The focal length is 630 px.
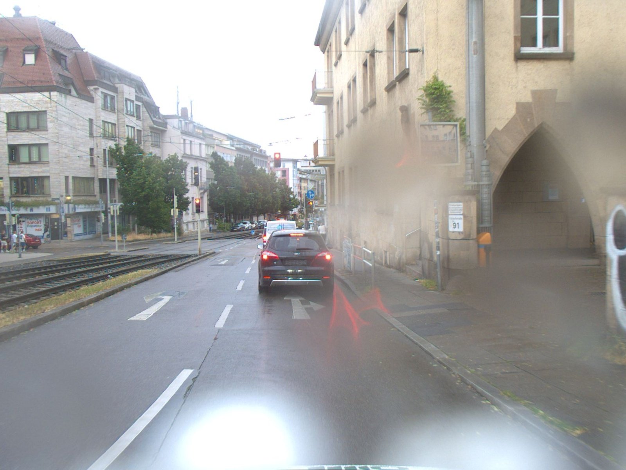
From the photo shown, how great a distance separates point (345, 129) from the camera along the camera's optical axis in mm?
32728

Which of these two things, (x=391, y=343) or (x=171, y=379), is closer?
(x=171, y=379)

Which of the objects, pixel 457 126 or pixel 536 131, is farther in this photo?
pixel 536 131

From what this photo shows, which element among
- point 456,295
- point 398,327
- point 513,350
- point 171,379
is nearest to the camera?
point 171,379

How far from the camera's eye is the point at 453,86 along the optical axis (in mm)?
15540

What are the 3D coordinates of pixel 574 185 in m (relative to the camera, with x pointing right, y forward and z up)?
(8.00, 19.20, 1.44)

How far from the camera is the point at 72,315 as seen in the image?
38.4 ft

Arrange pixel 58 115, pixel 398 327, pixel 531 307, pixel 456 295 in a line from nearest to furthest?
pixel 398 327
pixel 531 307
pixel 456 295
pixel 58 115

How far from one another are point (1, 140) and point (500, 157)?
62021mm

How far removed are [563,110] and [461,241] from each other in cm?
484

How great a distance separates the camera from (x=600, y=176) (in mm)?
15903

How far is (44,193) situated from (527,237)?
195 ft

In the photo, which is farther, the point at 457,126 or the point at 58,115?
the point at 58,115

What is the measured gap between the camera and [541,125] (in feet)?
51.7

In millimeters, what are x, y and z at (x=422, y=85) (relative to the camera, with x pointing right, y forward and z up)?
(2805, 16093, 3635)

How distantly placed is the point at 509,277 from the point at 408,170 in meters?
4.79

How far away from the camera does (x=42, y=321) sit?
1045cm

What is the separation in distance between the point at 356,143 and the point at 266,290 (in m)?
15.8

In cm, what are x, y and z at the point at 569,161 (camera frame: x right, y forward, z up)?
(778, 1899, 213)

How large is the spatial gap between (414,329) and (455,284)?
402 cm

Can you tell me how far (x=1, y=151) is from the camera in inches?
2569

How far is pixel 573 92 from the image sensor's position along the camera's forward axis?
50.4ft

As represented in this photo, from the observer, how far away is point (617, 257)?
7.21m
